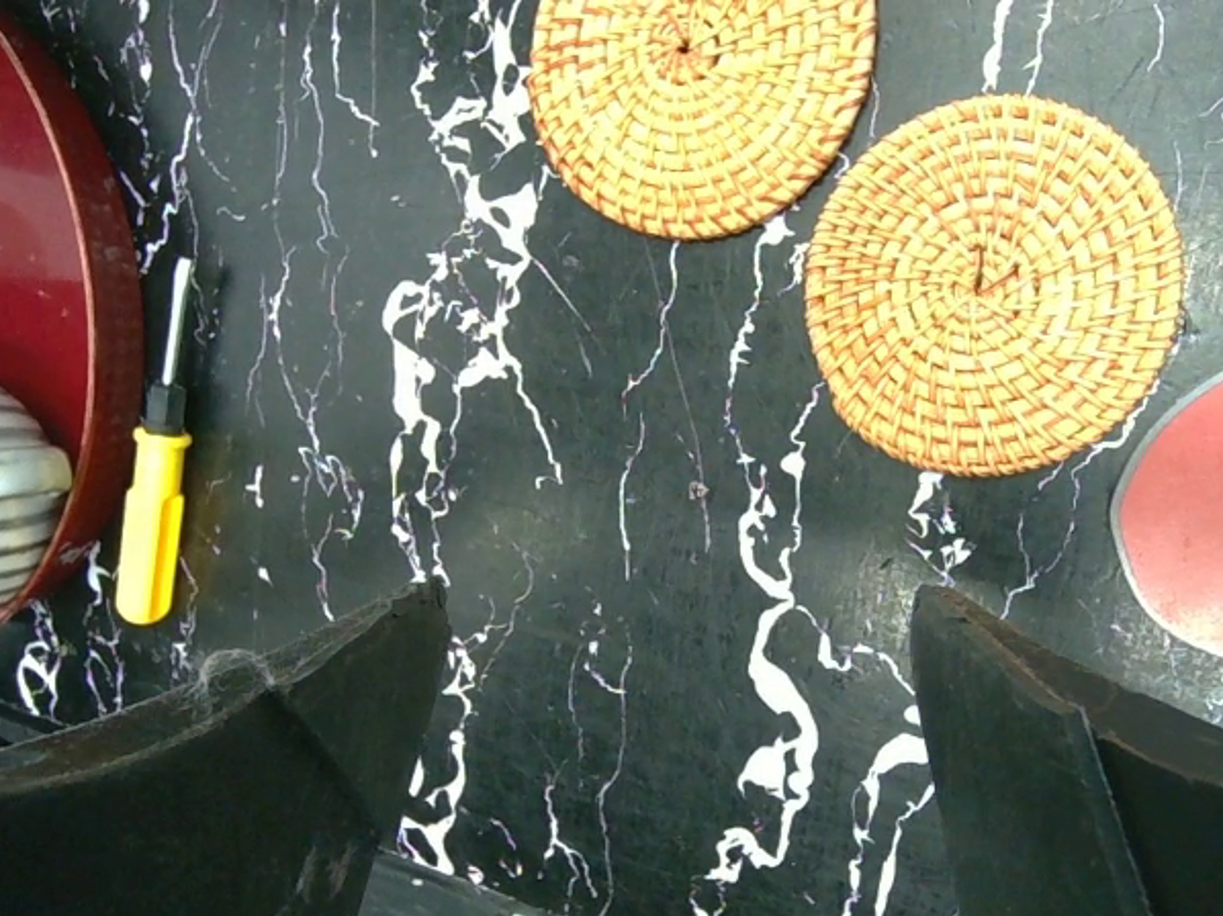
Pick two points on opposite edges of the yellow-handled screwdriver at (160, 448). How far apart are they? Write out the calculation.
Physical size: about 14.6 cm
Opposite edges: (140, 624), (182, 261)
Size in pixels = sqrt((182 - 140)^2 + (624 - 261)^2) = 365 px
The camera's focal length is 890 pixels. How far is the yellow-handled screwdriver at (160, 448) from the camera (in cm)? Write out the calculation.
Depth = focal length * physical size / size in pixels = 890 * 14.6 / 365 = 35.6 cm
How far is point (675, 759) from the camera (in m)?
0.292
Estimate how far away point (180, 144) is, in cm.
33.4
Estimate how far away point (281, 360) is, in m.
0.330
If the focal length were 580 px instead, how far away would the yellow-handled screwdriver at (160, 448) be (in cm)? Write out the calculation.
Depth = focal length * physical size / size in pixels = 580 * 14.6 / 365 = 23.2 cm
